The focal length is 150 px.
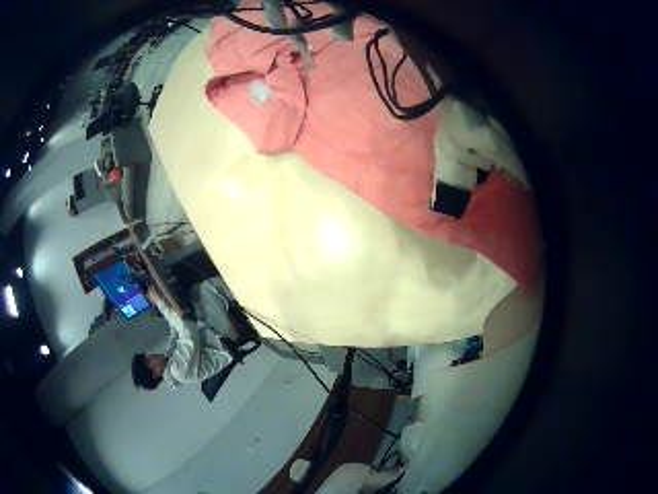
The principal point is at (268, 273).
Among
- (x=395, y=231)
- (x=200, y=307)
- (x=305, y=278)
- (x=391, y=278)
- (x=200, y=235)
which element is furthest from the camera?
(x=200, y=307)

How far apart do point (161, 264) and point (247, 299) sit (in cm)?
88.2

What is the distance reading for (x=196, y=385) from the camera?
1705mm

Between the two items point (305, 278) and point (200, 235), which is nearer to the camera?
point (305, 278)

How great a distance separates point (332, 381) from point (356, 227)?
1689mm

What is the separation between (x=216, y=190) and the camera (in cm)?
25.5

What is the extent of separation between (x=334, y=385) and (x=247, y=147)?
1773 mm

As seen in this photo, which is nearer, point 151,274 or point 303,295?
point 303,295

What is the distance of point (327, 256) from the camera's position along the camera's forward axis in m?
0.20

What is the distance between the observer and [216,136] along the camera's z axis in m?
0.19

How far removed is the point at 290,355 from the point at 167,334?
1828mm

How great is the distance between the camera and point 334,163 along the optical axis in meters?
0.13

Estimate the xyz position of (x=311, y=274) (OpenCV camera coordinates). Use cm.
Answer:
(6.6, 0.1, 23.0)

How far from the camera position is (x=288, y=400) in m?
1.29

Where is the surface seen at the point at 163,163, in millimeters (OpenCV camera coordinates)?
(-295, -310, 317)

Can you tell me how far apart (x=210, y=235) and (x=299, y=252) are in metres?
0.22

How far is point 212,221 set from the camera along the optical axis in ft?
1.01

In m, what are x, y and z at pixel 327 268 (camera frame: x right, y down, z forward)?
(0.083, -0.007, 0.208)

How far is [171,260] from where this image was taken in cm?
96.7

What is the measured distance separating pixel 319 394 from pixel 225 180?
68.92 inches

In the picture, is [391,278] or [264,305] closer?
[391,278]

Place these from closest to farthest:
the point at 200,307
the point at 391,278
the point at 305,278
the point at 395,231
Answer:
the point at 395,231 < the point at 391,278 < the point at 305,278 < the point at 200,307

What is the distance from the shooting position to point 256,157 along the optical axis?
7.15 inches
